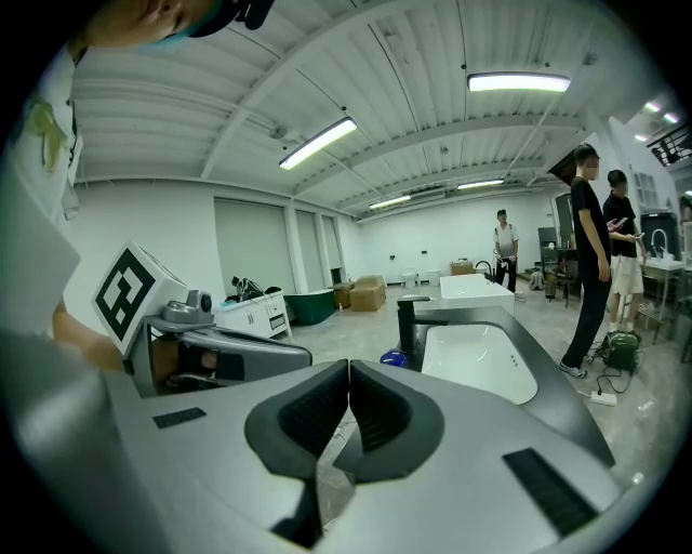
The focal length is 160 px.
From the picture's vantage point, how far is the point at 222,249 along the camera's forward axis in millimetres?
2419

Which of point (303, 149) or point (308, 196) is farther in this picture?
point (308, 196)

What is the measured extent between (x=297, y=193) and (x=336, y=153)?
1.30 m

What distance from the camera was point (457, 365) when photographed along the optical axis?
46.2 cm

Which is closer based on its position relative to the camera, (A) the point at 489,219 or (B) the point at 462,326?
(B) the point at 462,326

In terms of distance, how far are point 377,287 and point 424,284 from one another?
2263 millimetres

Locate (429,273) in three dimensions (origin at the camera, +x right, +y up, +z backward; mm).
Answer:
(2447, 188, -4738)

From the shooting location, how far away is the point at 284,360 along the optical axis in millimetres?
120

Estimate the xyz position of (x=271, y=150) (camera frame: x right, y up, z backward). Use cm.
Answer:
(-119.5, 197.0, -200.1)

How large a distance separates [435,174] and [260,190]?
4.01m

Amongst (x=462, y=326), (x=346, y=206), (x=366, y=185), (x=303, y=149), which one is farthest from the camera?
(x=346, y=206)

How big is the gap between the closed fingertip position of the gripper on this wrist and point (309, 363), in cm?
4.4

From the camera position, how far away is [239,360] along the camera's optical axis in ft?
0.33

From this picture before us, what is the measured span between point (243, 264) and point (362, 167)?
9.790ft

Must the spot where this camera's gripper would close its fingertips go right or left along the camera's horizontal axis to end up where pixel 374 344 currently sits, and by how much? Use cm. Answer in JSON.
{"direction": "right", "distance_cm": 34.1}

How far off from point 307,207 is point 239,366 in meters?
4.45

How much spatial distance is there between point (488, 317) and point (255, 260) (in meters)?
3.48

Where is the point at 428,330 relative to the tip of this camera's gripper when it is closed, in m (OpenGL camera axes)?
(0.344, -0.166, -0.541)

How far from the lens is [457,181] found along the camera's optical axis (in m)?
3.58

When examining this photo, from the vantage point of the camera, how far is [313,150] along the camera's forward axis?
181.2cm

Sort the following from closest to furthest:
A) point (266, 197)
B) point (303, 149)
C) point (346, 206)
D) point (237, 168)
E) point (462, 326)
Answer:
point (462, 326) → point (303, 149) → point (237, 168) → point (266, 197) → point (346, 206)

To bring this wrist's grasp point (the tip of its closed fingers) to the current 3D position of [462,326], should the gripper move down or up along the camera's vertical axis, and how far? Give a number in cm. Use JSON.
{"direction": "down", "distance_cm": 14.9}

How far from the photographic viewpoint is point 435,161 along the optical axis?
284.6 cm

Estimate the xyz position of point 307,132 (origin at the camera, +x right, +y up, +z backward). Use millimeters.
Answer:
(-594, 2065, -1816)

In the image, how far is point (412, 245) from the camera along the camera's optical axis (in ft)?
16.46

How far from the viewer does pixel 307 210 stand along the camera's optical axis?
3.99 metres

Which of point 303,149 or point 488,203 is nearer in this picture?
point 303,149
